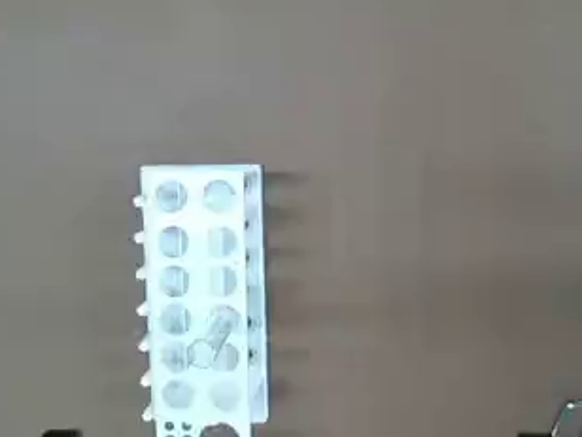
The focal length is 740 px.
Seen from the camera, the white test-tube rack at (203,314) lies at a depth of 535 millimetres.
The camera depth at the surface at (531,407) is 615 millimetres.
Seen from the camera, the surface at (531,235) lies at a depth of 597 millimetres.
The direct distance between the surface at (375,4) and the white test-tube rack at (203,314) works out to 280 millimetres.
Along the camera's viewing axis, the surface at (375,4) is 588 millimetres out.
The camera is separated from the surface at (509,199) by 596 millimetres.
The image puts the surface at (21,360) at a depth of 655 millimetres.
